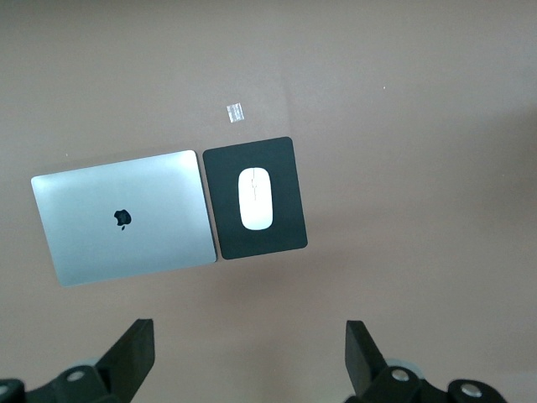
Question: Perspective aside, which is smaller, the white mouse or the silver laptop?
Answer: The white mouse

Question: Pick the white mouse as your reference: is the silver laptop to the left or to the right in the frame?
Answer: Left

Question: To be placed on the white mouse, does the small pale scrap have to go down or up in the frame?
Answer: Down

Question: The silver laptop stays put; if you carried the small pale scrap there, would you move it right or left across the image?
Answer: Left

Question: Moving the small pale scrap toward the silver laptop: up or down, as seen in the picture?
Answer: Down

